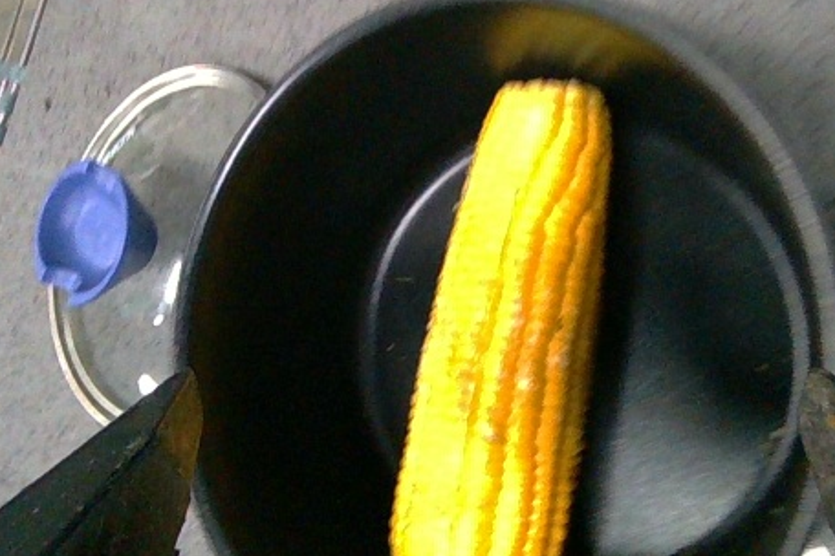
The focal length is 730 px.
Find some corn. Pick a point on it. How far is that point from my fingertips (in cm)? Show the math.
Where the fingertips would meet: pixel (481, 388), depth ≈ 10.0 cm
Corn: pixel (498, 406), depth ≈ 19.9 cm
Ahead = object depth - fingertip depth = 19.9 - 10.0 = 9.9 cm
Right of the fingertips ≈ 1.3 cm
Down from the fingertips ≈ 2.7 cm
Total distance = √(ahead² + right² + down²) = √(9.9² + 1.3² + 2.7²) = 10.3 cm
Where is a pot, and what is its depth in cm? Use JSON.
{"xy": [315, 253], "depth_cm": 24.0}
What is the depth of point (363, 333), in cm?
26.3
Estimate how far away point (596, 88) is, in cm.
21.0
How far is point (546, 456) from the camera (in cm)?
20.0
